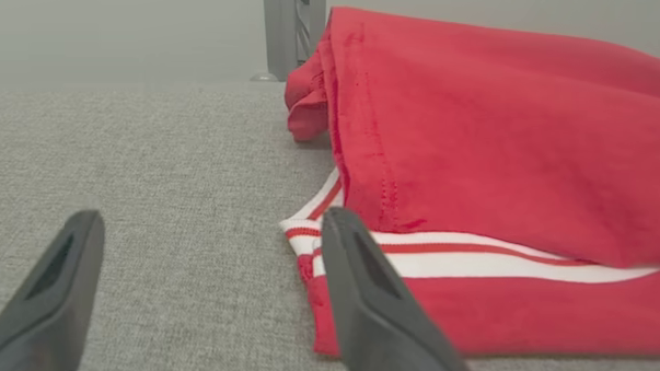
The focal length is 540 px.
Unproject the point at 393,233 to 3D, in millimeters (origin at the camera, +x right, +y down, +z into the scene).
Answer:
(20, 16, 188)

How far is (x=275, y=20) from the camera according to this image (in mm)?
605

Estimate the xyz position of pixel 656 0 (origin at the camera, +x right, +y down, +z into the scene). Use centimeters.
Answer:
(31.1, -18.1, 59.7)

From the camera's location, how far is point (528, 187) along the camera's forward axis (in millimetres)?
201

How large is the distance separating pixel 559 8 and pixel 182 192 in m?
0.508

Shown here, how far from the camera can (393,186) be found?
19.1 cm

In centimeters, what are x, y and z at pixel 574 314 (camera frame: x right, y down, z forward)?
(6.7, 3.6, 17.0)

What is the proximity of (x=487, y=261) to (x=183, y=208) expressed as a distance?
0.113m

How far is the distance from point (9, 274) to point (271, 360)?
0.103m

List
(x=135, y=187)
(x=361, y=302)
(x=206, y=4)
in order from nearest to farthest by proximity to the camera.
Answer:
(x=361, y=302)
(x=135, y=187)
(x=206, y=4)

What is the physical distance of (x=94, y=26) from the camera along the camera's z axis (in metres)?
0.598

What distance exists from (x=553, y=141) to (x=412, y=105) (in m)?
0.049

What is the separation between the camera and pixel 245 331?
0.167 m

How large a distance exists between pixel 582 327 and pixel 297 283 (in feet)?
0.268

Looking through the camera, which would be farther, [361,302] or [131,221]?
[131,221]

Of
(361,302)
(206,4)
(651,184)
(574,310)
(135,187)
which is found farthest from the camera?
(206,4)

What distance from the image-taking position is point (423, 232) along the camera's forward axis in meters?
0.181

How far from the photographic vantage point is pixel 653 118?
0.695 feet

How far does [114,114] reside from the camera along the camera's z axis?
29.7 cm

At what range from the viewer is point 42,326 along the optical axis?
2.74 inches

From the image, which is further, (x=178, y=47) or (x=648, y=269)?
(x=178, y=47)

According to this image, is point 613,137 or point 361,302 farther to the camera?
point 613,137

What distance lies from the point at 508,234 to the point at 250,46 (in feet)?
1.605
